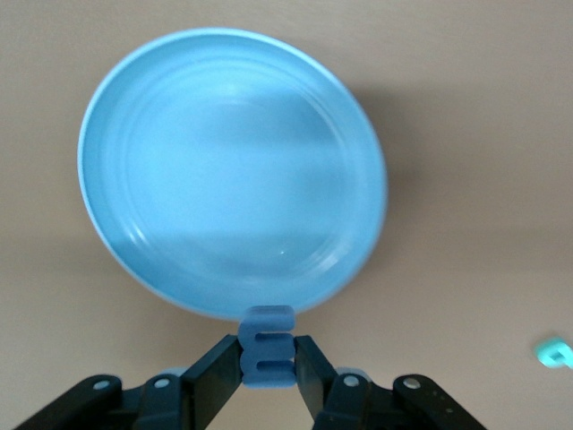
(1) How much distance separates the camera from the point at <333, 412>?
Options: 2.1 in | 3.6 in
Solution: 3.6 in
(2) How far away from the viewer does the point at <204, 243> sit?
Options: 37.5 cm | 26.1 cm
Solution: 26.1 cm
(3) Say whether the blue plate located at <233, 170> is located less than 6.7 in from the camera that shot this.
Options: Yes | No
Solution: No
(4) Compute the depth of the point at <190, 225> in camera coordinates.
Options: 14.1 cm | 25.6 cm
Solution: 25.6 cm
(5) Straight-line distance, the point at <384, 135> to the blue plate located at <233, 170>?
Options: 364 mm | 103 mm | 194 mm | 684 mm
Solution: 103 mm
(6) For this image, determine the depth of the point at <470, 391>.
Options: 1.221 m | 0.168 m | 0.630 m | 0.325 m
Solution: 0.325 m
